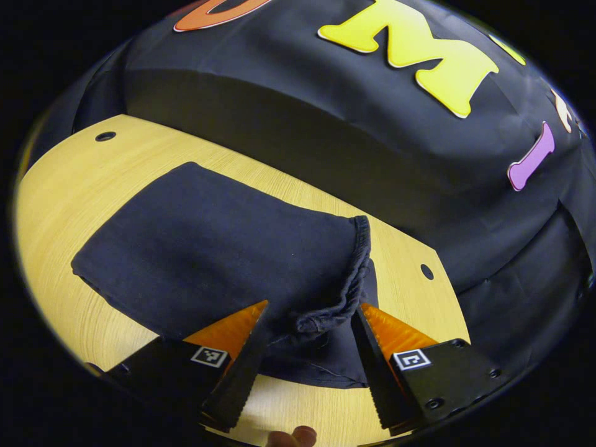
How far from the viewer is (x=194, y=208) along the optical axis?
195 mm

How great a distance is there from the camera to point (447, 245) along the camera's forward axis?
1.684 ft

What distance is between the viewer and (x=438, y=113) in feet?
0.82

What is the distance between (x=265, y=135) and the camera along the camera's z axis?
36.1 cm

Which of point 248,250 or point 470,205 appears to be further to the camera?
point 470,205

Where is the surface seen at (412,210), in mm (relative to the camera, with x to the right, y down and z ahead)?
(290, -39, 445)

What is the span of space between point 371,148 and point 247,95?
0.877 feet

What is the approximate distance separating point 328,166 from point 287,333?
358 millimetres

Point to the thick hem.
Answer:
(352, 279)

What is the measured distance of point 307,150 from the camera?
1.229 feet

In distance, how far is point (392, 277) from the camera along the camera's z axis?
0.34m

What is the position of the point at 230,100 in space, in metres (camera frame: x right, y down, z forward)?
(-0.139, -0.269, 0.301)

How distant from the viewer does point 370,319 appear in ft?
0.35

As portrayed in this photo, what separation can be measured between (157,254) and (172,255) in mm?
16

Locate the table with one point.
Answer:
[79,186]

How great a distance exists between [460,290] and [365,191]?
673 millimetres

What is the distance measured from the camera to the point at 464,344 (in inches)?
2.03

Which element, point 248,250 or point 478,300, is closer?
point 248,250

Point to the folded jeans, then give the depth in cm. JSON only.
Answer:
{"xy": [215, 249], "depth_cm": 17.1}

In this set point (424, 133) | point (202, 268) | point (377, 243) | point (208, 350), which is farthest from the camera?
point (377, 243)
